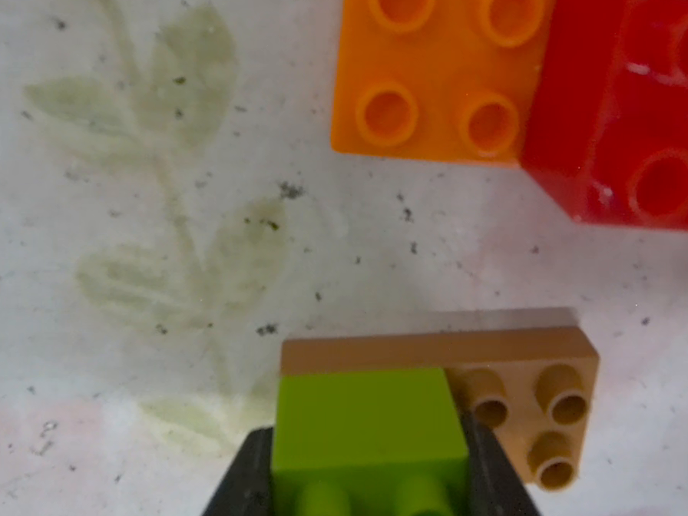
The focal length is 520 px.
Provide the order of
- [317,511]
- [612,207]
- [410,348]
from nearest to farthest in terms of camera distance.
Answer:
[612,207] < [317,511] < [410,348]

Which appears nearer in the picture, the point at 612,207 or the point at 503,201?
the point at 612,207

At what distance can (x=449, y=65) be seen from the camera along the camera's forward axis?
0.234 ft

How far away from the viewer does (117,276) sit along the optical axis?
0.100 metres

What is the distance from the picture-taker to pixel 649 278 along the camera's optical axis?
0.104m

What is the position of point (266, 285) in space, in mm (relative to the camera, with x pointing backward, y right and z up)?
(-102, -15, -4)

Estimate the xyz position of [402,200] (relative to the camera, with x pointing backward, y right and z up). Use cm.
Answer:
(-9.4, 1.1, 1.0)

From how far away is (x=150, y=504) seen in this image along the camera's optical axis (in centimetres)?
12.9

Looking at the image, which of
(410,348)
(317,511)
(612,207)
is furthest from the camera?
(410,348)

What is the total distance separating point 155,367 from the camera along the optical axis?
111mm

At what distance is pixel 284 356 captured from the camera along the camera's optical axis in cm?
10.5

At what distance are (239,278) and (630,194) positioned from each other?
6.9cm

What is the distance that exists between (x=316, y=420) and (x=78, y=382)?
5.2 centimetres

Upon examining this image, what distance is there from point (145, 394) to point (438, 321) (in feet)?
0.201

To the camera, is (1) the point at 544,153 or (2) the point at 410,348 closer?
(1) the point at 544,153

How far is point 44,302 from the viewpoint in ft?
0.336

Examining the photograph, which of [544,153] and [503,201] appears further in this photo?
[503,201]

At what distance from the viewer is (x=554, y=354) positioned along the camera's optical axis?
4.09 inches

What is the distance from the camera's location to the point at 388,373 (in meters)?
0.101

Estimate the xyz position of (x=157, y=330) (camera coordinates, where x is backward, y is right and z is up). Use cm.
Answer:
(-10.6, -3.6, -1.2)

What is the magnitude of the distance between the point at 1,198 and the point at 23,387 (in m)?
0.039

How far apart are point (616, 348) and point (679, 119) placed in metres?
0.066
